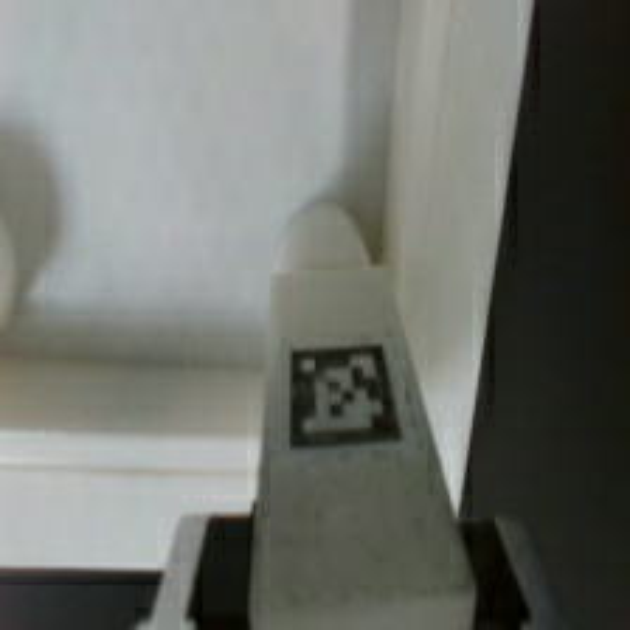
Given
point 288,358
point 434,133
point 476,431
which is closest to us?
point 288,358

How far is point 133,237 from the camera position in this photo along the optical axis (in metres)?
0.140

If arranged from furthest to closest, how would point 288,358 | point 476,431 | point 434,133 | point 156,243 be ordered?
1. point 476,431
2. point 156,243
3. point 434,133
4. point 288,358

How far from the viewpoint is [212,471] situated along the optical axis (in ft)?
0.436

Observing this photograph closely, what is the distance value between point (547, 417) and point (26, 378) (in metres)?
0.183

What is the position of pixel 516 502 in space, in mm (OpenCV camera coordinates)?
(79, 44, 180)

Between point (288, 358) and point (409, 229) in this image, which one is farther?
point (409, 229)

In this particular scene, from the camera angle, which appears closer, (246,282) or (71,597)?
(246,282)

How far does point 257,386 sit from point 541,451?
11.3 centimetres

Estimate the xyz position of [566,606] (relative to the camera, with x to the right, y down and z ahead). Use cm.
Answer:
(10.9, 7.3, 19.6)

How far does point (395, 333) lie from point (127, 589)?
13.8cm

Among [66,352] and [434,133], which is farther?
[66,352]

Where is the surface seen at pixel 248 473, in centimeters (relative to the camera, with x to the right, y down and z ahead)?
(-2.1, 2.8, 13.4)

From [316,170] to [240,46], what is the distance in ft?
0.099

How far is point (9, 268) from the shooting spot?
0.135 m

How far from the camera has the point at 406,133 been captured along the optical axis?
0.119 metres

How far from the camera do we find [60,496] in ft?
0.429

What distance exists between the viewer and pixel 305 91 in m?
0.133

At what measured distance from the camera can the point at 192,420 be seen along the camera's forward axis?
13.5 centimetres

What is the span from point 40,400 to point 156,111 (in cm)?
6.0

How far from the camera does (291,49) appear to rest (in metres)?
0.130

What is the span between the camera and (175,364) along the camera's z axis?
0.150 m

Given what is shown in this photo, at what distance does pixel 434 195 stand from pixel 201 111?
6.9 cm
